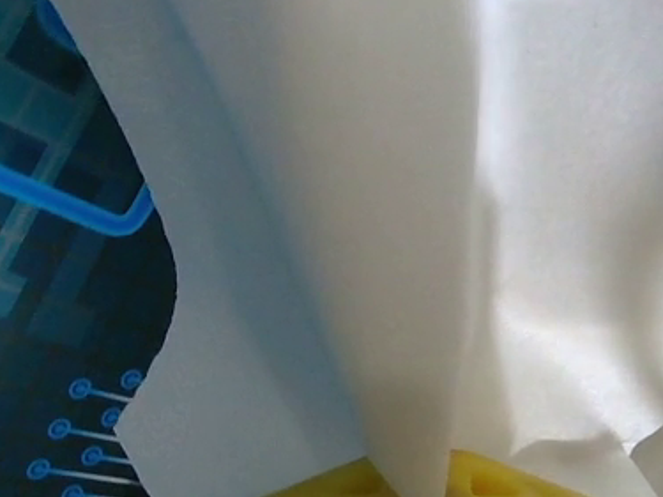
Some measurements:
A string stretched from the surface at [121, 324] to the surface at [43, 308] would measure 6.6 centimetres.
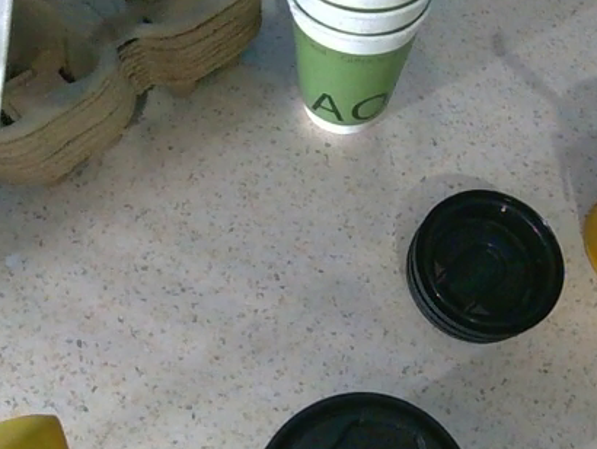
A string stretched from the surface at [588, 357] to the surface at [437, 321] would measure 10.6 centimetres.
